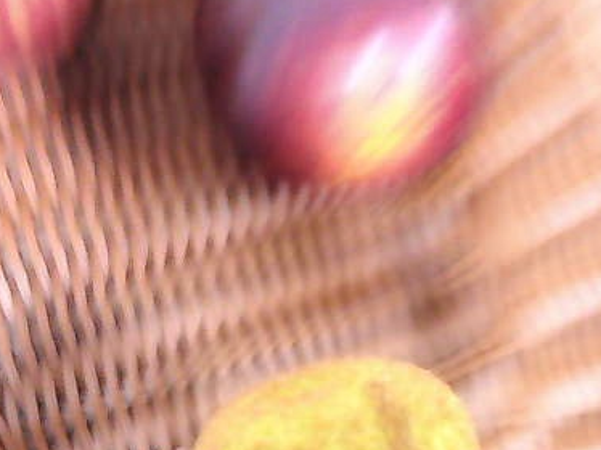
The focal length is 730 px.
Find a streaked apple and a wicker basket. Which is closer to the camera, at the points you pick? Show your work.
Streaked apple: at (343, 68), depth ≈ 15.0 cm
Wicker basket: at (61, 272), depth ≈ 19.4 cm
Comparison: 15.0 < 19.4
Closer: streaked apple
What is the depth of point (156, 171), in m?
0.198
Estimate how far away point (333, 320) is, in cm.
20.0
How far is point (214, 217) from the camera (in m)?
0.199
